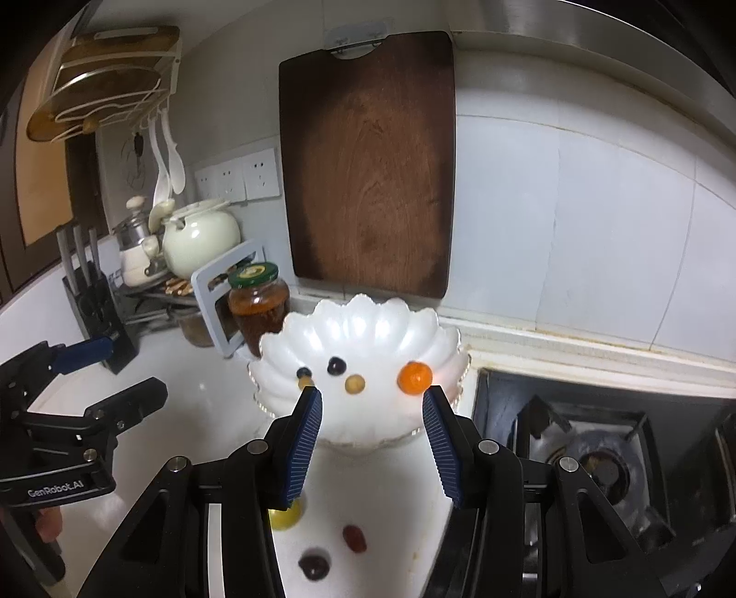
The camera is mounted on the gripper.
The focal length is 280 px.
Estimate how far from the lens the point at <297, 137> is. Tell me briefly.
36.1 cm.
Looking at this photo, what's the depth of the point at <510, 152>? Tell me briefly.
About 29.4 cm from the camera.
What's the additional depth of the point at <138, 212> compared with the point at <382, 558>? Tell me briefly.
23.5 cm.
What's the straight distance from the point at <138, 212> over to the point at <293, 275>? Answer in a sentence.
That's roughly 39.7 cm.
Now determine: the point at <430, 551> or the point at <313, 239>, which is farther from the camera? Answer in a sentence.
I'd go with the point at <313, 239>.
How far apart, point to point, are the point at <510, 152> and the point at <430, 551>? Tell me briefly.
Approximately 46.4 cm.
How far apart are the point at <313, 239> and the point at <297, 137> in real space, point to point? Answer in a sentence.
It comes to 17.1 cm.
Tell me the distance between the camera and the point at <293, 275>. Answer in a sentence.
It's roughly 54.0 cm from the lens.
